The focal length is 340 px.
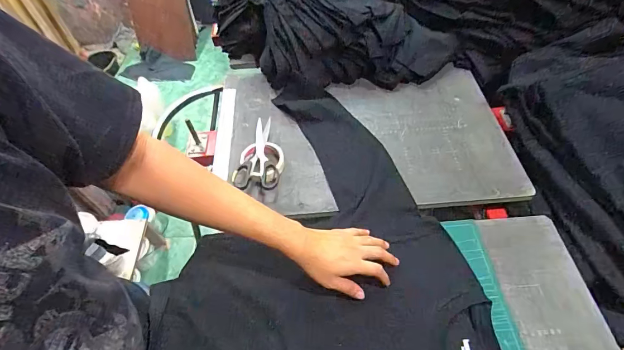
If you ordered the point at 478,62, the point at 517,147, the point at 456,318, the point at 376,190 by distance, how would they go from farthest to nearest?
the point at 478,62 → the point at 517,147 → the point at 376,190 → the point at 456,318

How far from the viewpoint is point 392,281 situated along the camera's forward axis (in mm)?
568

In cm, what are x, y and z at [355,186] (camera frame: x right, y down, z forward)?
(9.1, 2.5, 71.1)

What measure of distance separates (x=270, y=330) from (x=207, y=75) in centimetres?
233.4

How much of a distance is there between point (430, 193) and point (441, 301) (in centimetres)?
22.0

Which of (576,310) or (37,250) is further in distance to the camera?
(576,310)

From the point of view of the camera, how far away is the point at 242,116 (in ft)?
2.770

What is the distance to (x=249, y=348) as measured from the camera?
53.3cm

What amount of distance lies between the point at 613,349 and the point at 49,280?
2.310ft

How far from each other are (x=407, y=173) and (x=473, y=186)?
0.130 metres

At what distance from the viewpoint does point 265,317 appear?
1.842ft

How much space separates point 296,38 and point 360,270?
61.2 cm

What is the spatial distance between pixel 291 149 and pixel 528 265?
0.500 metres

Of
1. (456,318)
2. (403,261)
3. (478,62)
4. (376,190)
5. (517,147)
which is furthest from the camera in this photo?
(478,62)

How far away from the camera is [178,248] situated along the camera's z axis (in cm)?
162.5

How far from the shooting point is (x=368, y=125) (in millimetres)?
797

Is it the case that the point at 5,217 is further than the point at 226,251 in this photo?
No

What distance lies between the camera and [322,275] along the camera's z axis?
500 millimetres

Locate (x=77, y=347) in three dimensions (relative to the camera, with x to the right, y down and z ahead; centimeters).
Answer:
(-19.9, 14.7, 29.0)

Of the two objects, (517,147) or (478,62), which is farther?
(478,62)

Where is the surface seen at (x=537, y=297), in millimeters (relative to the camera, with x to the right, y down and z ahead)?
(364, 197, 550)

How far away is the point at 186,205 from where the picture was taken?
1.437 ft

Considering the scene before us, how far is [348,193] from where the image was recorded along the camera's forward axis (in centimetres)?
70.5
